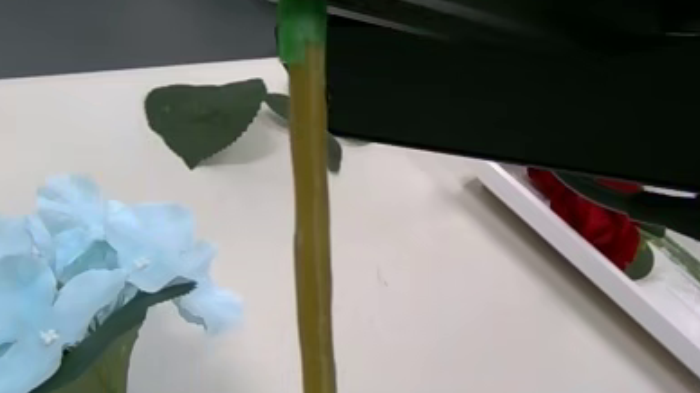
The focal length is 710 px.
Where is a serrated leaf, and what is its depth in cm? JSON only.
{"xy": [193, 125], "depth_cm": 51.4}
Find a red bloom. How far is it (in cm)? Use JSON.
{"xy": [619, 240], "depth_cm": 64.0}
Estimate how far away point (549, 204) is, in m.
0.674
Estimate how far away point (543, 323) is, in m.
0.571
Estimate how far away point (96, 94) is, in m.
0.504
